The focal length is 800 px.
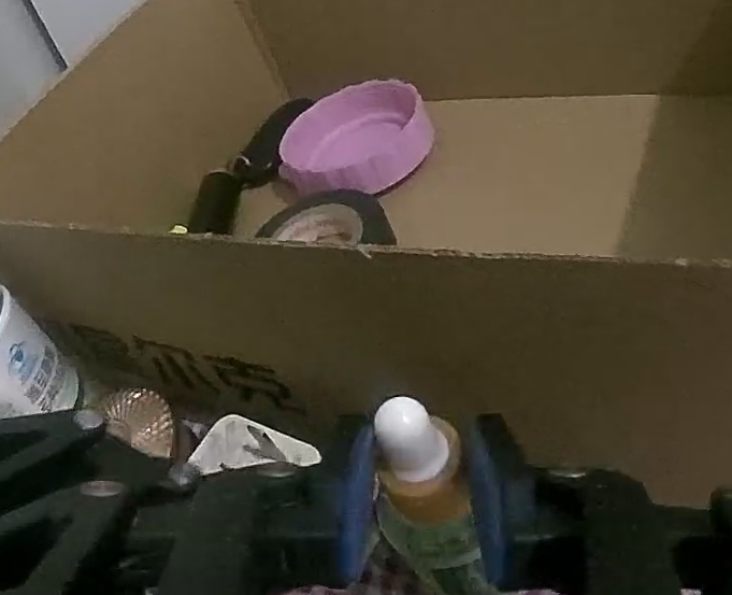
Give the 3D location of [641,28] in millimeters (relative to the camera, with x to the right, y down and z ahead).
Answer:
(124, -121, 338)

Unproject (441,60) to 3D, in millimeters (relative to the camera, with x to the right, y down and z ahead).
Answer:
(38, -122, 404)

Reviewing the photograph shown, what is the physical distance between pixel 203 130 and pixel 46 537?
37.7 centimetres

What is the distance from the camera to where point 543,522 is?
101 millimetres

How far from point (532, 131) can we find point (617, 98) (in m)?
0.045

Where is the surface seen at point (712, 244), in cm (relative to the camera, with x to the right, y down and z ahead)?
(13.4, -2.0, 29.4)

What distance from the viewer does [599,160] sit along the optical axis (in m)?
0.350

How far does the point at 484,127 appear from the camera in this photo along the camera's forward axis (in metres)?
0.397

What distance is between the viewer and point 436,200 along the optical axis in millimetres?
375

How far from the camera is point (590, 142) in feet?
1.179

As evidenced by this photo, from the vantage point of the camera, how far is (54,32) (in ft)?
4.068

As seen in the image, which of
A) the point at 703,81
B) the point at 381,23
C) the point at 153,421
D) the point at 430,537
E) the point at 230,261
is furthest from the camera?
the point at 381,23

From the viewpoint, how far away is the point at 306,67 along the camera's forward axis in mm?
454

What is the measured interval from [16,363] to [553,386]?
179 mm

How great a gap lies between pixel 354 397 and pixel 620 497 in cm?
15.1

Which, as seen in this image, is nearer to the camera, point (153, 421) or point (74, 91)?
point (153, 421)

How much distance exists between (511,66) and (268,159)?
0.453 feet

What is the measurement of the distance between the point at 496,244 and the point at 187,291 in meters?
0.147

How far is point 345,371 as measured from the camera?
235 millimetres

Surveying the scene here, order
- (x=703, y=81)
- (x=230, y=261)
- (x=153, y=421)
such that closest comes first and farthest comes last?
(x=230, y=261) < (x=153, y=421) < (x=703, y=81)

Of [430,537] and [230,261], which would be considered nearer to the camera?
[430,537]

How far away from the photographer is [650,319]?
0.556 ft
